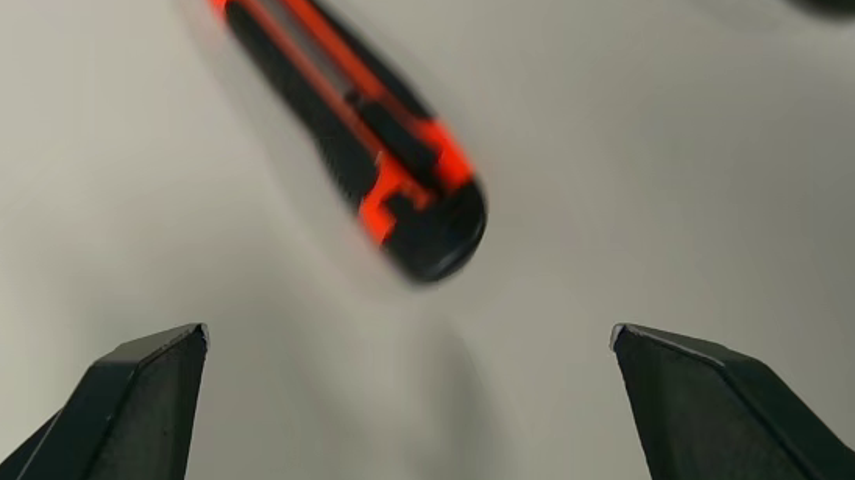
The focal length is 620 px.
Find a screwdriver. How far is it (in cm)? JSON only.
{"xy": [397, 164], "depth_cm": 18.4}
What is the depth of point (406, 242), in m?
0.177
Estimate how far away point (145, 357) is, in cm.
7.8
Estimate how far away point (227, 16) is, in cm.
20.9
